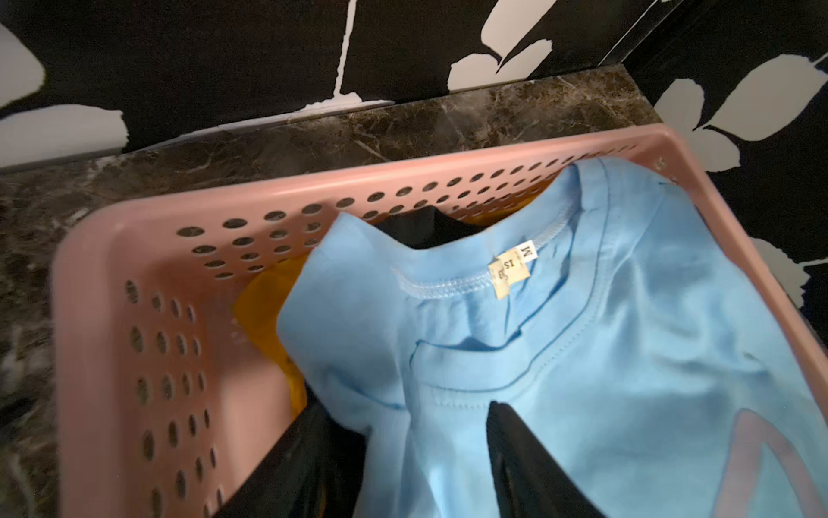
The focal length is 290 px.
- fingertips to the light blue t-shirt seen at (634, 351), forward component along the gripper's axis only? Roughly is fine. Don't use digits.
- five centimetres
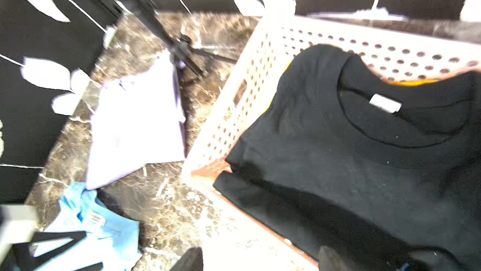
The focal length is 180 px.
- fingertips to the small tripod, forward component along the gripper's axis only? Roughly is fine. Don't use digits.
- twenty-eight centimetres
